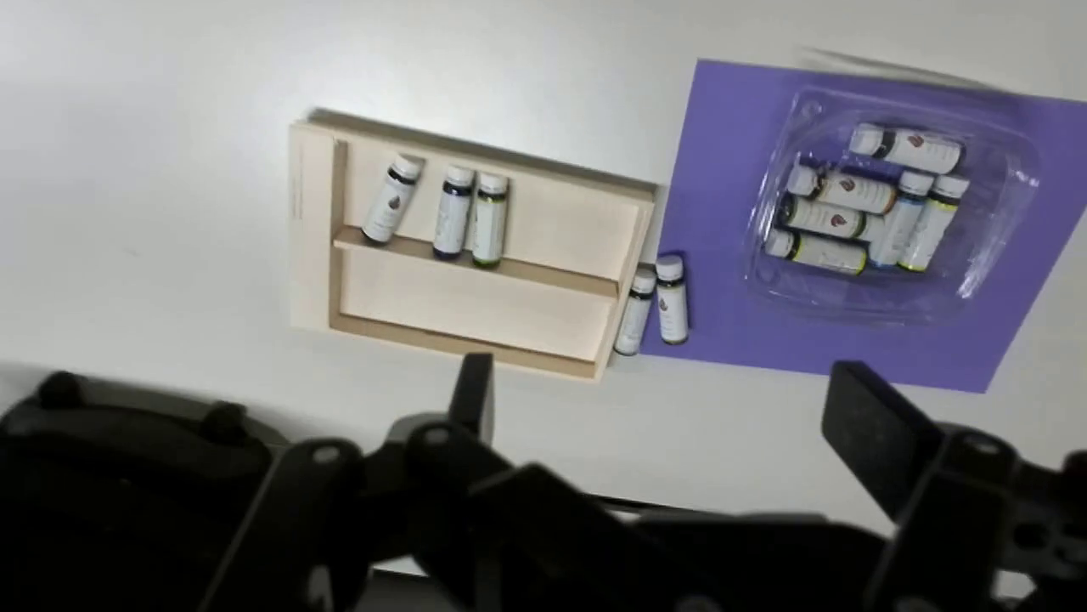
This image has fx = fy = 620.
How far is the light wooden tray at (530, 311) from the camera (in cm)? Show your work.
True span ≈ 28.6 cm
Opposite edges: (291, 215), (631, 277)
Span in the image = √((631 − 291)² + (277 − 215)²) = 346 px
Depth = focal length × true span ÷ span in the image = 620 × 28.6 ÷ 346 = 51.2 cm
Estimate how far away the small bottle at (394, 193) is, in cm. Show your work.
True span ≈ 8.0 cm
Opposite edges: (372, 243), (411, 158)
Span in the image = √((411 − 372)² + (243 − 158)²) = 94 px
Depth = focal length × true span ÷ span in the image = 620 × 8.0 ÷ 94 = 52.8 cm
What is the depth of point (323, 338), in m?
0.59
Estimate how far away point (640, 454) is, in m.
0.64
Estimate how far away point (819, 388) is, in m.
0.60
